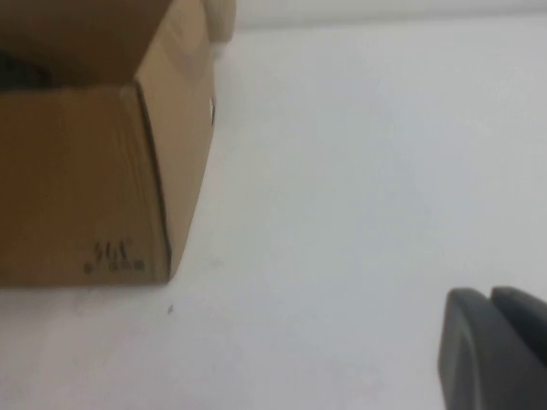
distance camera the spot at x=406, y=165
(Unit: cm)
Around 44.8 cm.
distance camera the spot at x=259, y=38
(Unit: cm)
Around 71.4 cm.
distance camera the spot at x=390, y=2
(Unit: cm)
Around 71.2 cm.
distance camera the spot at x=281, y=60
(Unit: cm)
Around 64.6 cm.
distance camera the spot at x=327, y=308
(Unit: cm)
Around 32.8 cm.
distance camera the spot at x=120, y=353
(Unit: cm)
Around 31.0 cm.
